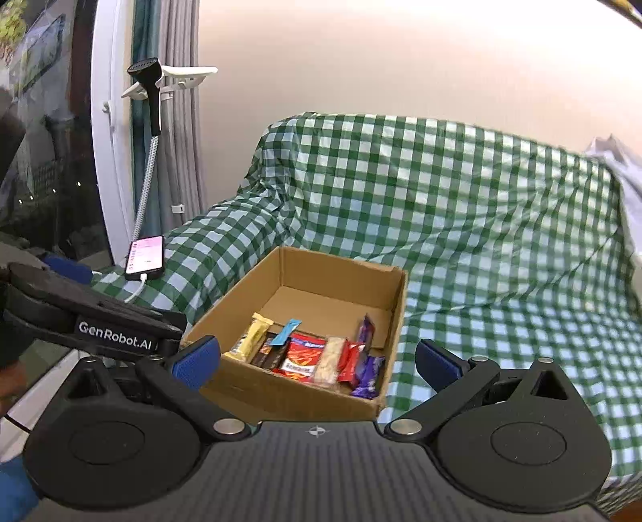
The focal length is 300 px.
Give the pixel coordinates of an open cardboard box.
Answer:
[395, 317]

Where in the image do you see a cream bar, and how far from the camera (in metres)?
(249, 337), 0.485 metres

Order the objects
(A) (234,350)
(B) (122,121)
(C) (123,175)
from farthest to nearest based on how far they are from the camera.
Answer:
(C) (123,175)
(B) (122,121)
(A) (234,350)

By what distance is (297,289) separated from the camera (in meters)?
0.67

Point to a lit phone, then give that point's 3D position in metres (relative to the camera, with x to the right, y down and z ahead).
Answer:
[145,257], at (-0.312, -0.020, 0.481)

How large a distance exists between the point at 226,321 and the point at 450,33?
1.00 m

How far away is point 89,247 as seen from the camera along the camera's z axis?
1.18 meters

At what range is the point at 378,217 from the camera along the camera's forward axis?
815mm

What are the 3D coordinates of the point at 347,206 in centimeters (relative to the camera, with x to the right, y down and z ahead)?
(8.3, -17.7, 83.6)

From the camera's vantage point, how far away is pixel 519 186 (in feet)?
2.24

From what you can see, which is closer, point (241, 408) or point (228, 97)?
point (241, 408)

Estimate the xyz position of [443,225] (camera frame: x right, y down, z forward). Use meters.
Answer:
(0.337, -0.115, 0.753)

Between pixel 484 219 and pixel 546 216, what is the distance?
0.21 metres

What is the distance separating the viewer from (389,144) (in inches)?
30.37

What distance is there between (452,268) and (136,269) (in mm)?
710

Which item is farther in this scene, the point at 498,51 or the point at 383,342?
the point at 498,51

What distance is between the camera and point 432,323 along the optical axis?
620 millimetres

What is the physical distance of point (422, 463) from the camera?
0.04 metres

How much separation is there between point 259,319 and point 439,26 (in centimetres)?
97.9

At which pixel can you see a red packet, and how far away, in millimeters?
(303, 355), 480 millimeters

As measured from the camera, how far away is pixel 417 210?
782 mm
